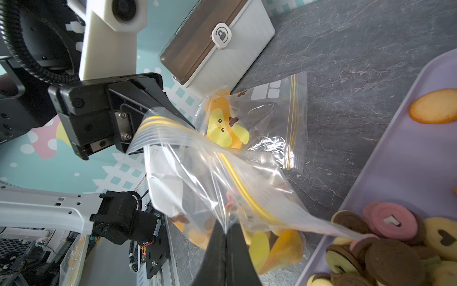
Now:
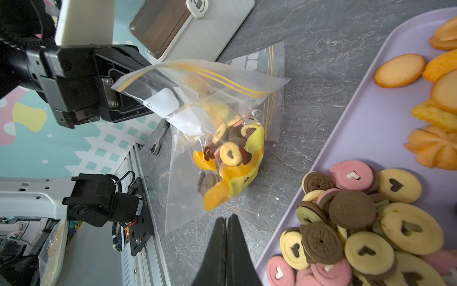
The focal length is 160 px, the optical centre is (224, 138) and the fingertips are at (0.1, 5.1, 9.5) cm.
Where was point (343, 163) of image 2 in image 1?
[378, 204]
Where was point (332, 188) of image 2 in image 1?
[368, 234]
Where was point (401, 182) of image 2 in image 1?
[453, 236]
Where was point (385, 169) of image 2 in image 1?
[431, 217]
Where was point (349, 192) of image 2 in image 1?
[389, 243]
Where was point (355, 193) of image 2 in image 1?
[397, 244]
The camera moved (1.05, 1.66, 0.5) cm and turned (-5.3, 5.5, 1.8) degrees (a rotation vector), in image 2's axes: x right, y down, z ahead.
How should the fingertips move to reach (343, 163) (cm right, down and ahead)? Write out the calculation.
In image 1: (378, 204)
Lens distortion: small, but non-square pixels can throw off triangulation
Depth by eye: about 18.2 cm
Right of the camera: about 13.5 cm
Down from the camera: about 2.6 cm
From the fingertips = (right, down, depth) - fingertips = (13.5, 2.6, 18.2) - (0.1, 5.1, 9.5) = (13.4, -2.5, 8.7) cm
Between the fingers? no
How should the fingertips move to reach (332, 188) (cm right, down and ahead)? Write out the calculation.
In image 1: (368, 234)
Lens distortion: small, but non-square pixels can throw off triangulation
Depth by eye: about 16.3 cm
Right of the camera: about 11.0 cm
Down from the camera: about 4.8 cm
From the fingertips = (right, down, depth) - fingertips = (11.0, 4.8, 16.3) - (0.1, 5.1, 9.5) = (10.9, -0.3, 6.8) cm
Between the fingers? no
